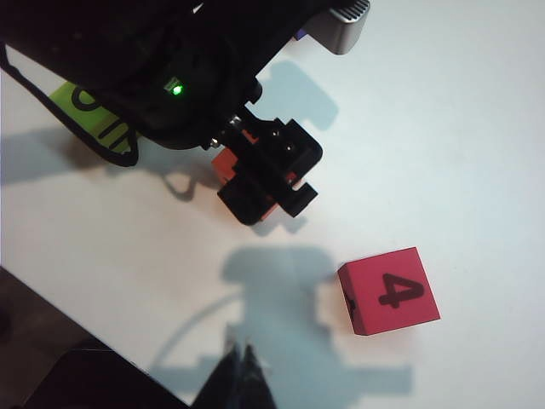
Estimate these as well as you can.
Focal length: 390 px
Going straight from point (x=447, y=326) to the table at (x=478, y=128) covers 7 inches.
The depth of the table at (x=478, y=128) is 14 inches.
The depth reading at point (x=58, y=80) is 15 inches.
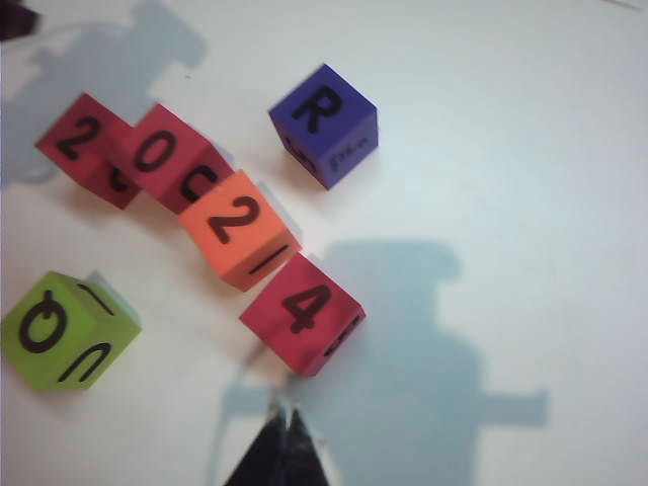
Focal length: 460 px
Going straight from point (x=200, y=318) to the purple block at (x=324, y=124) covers 6 inches.
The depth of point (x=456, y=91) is 13 inches.
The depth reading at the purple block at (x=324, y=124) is 11 inches.
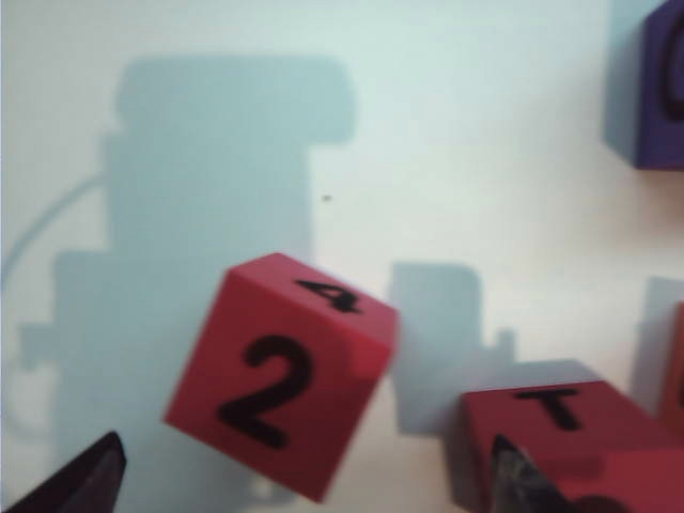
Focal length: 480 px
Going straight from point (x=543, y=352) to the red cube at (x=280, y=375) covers 4 inches.
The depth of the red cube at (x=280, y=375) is 5 inches.
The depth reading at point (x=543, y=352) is 7 inches.
